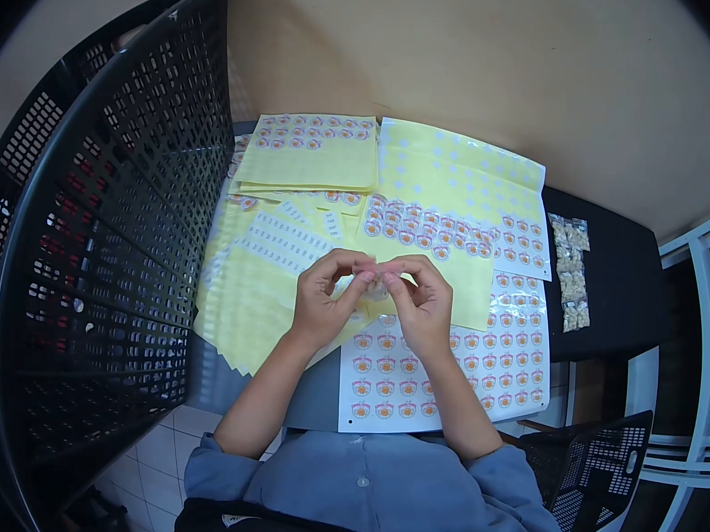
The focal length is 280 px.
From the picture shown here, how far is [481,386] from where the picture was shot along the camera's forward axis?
0.330 m

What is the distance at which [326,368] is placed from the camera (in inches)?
13.04

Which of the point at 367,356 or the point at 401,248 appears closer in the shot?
the point at 367,356

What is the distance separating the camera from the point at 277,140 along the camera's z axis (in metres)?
0.415

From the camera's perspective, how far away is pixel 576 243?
465 millimetres

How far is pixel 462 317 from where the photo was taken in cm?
35.7

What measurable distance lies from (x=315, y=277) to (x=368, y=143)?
27.1cm

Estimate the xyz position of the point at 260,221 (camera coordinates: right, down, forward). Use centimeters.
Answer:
(-13.7, -6.6, 38.2)

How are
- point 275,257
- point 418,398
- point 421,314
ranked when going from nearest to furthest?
point 421,314 → point 418,398 → point 275,257

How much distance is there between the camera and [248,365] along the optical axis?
1.052 ft

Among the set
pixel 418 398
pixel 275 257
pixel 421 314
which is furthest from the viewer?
pixel 275 257

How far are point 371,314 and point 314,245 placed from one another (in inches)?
4.74

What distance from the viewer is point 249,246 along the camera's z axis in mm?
369

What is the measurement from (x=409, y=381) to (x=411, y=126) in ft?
1.307

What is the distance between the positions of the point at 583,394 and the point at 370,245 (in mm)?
1575

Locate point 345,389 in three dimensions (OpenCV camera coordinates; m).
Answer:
(-0.012, 0.153, 0.322)

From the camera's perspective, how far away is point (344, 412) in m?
0.312

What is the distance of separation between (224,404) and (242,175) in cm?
33.3

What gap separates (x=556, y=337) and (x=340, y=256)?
1.495m

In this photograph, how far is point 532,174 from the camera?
0.423 meters

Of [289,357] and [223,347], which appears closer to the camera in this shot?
[289,357]

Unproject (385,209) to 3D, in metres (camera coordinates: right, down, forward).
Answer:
(0.045, -0.083, 0.397)

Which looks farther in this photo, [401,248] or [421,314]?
[401,248]
